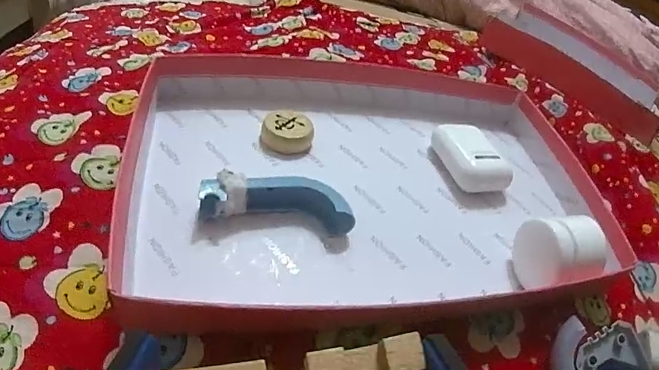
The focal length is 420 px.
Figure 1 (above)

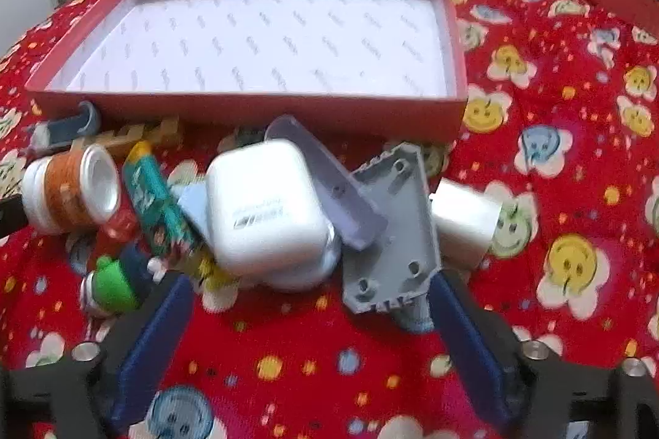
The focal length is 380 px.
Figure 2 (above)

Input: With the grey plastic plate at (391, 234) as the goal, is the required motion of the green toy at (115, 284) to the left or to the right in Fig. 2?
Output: Right
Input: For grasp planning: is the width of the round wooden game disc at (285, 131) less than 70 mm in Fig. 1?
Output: Yep
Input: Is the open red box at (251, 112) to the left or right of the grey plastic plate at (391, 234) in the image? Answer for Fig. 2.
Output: Left
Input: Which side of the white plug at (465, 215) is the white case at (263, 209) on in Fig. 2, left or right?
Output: Left
